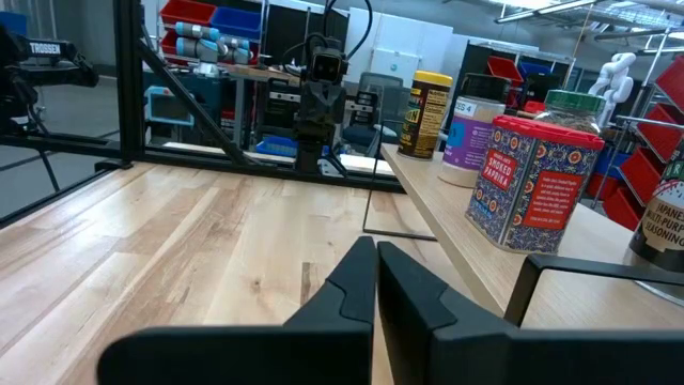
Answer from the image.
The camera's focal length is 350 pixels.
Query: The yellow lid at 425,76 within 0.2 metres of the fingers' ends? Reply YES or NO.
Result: NO
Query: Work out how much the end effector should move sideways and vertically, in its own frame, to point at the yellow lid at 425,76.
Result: 0.090 metres right / 0.044 metres up
